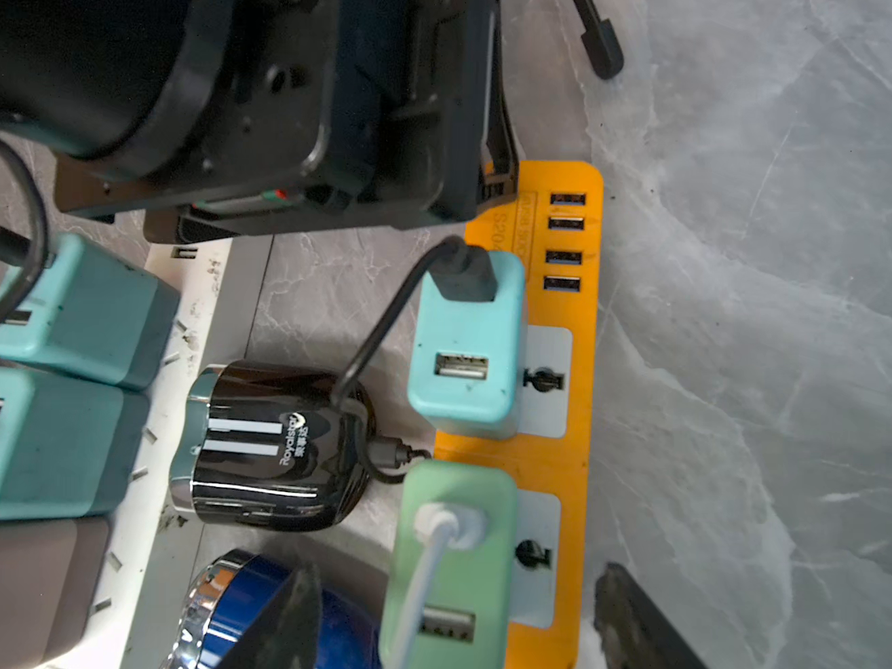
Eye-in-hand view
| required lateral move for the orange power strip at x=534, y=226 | Right |
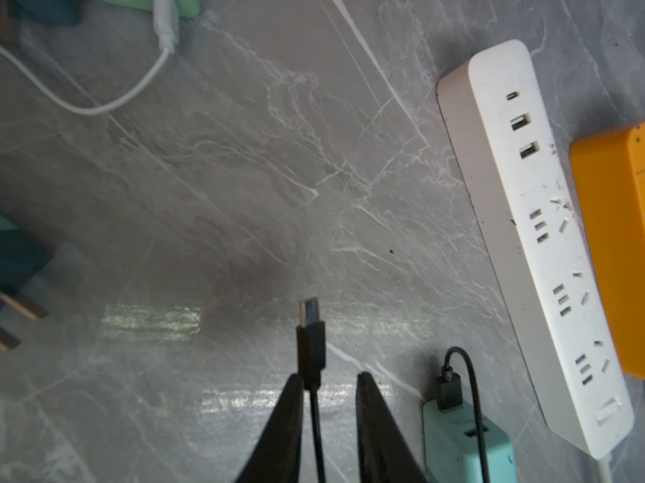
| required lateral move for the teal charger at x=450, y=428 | Right |
